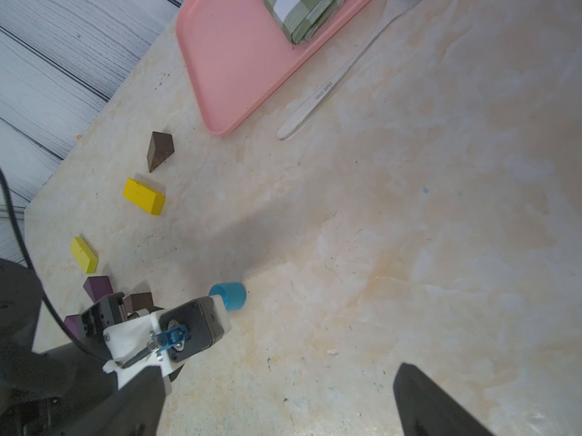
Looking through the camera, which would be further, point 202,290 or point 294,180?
point 202,290

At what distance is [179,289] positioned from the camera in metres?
0.32

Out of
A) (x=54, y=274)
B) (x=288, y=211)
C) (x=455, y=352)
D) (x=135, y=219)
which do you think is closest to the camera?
(x=455, y=352)

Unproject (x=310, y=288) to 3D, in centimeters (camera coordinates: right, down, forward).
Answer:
(1.8, 6.4, 23.1)

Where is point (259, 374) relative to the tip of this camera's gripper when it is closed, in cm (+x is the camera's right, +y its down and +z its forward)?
(-3.0, 9.8, 15.5)

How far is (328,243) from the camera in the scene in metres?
0.23

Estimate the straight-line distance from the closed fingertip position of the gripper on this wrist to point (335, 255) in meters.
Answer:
0.14

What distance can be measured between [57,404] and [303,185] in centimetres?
23.2

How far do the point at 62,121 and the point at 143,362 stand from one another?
58.2cm

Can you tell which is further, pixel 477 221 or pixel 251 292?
pixel 251 292

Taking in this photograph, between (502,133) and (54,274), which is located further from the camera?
(54,274)

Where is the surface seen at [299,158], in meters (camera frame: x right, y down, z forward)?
(0.009, -0.055, 0.254)

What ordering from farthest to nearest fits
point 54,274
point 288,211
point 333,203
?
point 54,274 → point 288,211 → point 333,203

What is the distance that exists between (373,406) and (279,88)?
297 millimetres

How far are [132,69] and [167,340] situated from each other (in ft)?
1.64

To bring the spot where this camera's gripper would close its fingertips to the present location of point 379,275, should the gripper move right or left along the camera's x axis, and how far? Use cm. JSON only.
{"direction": "right", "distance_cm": 7.6}

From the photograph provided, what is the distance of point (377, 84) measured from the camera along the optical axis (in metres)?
0.22

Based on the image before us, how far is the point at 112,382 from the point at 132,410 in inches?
5.29

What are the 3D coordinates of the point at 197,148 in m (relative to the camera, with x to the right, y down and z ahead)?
(-0.129, -0.087, 0.334)

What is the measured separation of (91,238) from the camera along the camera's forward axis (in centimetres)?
46.1

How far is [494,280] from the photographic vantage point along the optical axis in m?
0.17

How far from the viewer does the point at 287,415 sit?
227 mm

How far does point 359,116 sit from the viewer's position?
22.9 centimetres

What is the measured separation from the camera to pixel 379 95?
0.730 feet

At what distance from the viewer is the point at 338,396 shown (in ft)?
0.68

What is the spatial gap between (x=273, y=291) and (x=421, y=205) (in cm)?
15.4

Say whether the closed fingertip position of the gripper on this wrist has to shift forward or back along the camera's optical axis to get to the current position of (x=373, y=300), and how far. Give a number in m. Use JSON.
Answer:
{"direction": "forward", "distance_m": 0.112}
